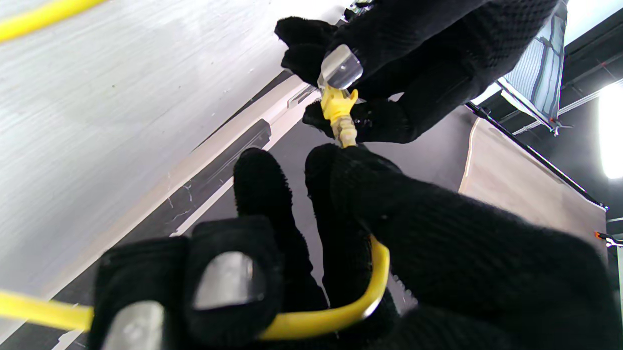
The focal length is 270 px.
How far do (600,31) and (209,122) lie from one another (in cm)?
483.9

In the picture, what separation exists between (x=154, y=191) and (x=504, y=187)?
92.8 centimetres

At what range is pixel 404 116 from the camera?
171mm

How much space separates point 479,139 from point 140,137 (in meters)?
0.956

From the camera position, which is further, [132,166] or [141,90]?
[132,166]

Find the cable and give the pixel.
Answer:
(333, 312)

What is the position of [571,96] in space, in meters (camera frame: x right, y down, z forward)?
(3.447, -1.043, 3.607)

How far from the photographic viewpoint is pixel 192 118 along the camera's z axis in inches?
15.77

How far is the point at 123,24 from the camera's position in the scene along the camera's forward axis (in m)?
0.194

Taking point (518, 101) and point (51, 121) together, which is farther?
point (518, 101)

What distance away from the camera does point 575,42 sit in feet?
11.381

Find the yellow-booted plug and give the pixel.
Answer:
(337, 104)

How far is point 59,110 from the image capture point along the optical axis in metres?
0.192

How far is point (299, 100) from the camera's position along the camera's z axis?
673 mm

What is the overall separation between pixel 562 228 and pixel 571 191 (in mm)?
206

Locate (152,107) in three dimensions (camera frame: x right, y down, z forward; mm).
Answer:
(-171, -72, 292)

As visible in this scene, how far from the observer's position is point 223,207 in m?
0.493

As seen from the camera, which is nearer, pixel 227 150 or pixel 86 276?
pixel 86 276

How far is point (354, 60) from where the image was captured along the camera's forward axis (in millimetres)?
127
